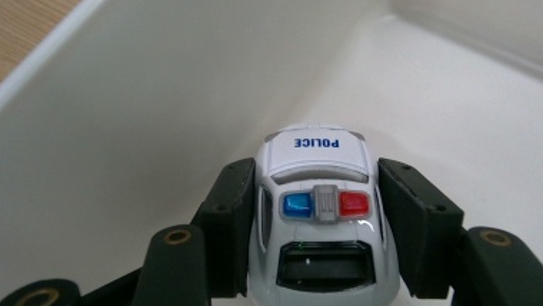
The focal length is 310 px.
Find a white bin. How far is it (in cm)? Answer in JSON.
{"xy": [150, 93], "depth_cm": 7.4}
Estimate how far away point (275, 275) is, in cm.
7.6
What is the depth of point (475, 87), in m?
0.140
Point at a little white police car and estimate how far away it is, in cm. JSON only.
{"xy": [325, 276], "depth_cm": 7.5}
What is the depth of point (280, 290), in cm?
7.5
